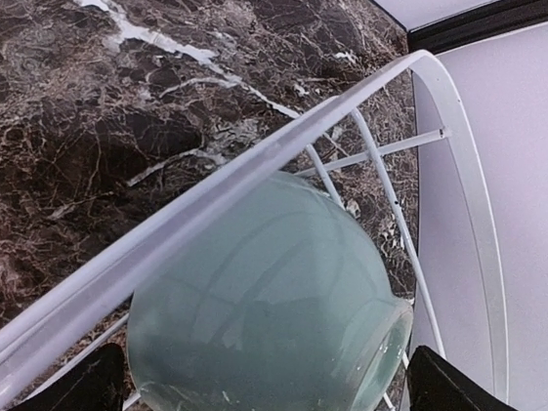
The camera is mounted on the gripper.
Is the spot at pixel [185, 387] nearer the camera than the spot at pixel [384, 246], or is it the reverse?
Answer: the spot at pixel [185, 387]
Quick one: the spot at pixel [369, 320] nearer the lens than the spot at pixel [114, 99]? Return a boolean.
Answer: true
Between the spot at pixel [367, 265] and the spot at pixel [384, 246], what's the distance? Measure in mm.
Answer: 174 millimeters
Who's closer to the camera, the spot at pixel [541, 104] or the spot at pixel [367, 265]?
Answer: the spot at pixel [367, 265]
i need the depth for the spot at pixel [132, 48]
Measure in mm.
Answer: 146 millimeters
